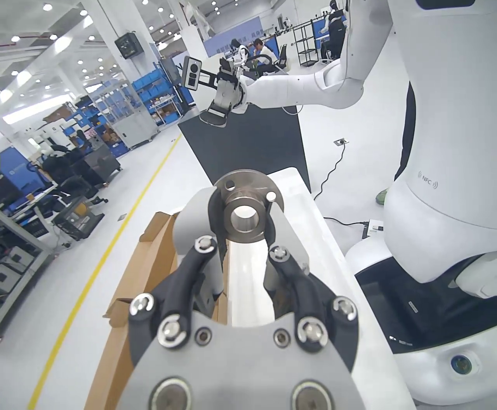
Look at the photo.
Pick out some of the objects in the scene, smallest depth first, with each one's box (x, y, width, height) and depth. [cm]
brown cardboard box: [84, 212, 145, 198]; 55.8 cm
black office chair: [59, 175, 49, 30]; 286.3 cm
black office chair: [273, 44, 14, 27]; 428.4 cm
black box: [115, 33, 29, 26]; 431.3 cm
blue storage bin: [132, 78, 11, 12]; 474.3 cm
blue storage bin: [148, 69, 14, 13]; 480.9 cm
brown cardboard box: [43, 104, 30, 19]; 485.9 cm
blue storage bin: [139, 90, 12, 12]; 495.9 cm
blue storage bin: [149, 86, 11, 13]; 499.5 cm
blue storage bin: [156, 81, 14, 14]; 501.5 cm
blue storage bin: [109, 142, 20, 16]; 522.3 cm
blue storage bin: [164, 112, 15, 12]; 561.6 cm

